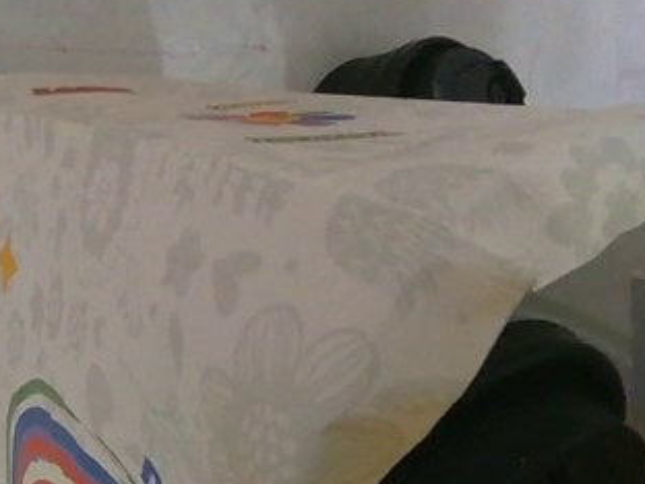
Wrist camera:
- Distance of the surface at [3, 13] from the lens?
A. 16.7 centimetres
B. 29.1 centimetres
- B
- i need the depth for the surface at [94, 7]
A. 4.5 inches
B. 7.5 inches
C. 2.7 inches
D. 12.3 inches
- D
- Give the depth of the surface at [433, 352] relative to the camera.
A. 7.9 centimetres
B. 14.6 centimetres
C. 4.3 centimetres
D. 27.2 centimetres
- A
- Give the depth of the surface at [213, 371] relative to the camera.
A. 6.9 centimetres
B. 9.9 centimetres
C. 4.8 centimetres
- B
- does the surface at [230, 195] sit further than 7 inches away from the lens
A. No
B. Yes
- A
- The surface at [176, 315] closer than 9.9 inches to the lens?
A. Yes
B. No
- A
